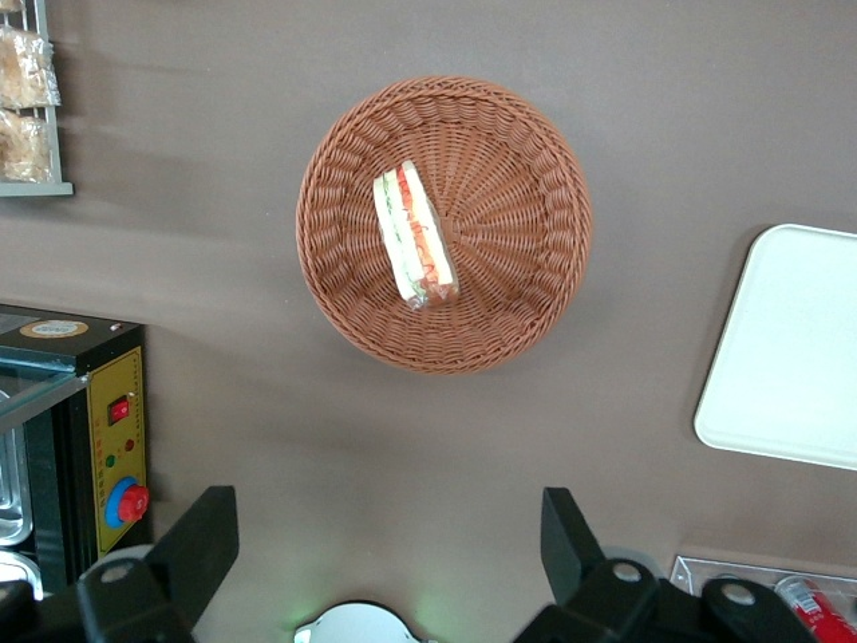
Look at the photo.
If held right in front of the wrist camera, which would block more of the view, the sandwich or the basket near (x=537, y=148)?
the basket

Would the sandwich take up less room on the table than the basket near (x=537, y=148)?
yes

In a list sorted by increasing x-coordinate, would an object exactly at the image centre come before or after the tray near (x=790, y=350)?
before

